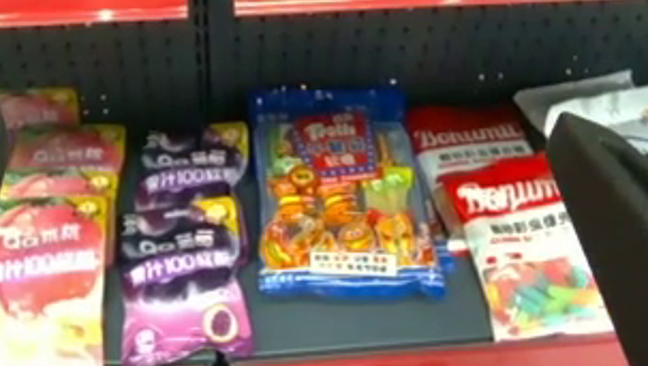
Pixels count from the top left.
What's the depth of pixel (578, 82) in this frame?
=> 0.792 metres
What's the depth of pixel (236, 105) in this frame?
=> 0.750 metres
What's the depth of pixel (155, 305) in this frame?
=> 0.587 metres
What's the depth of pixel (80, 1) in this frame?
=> 0.263 metres
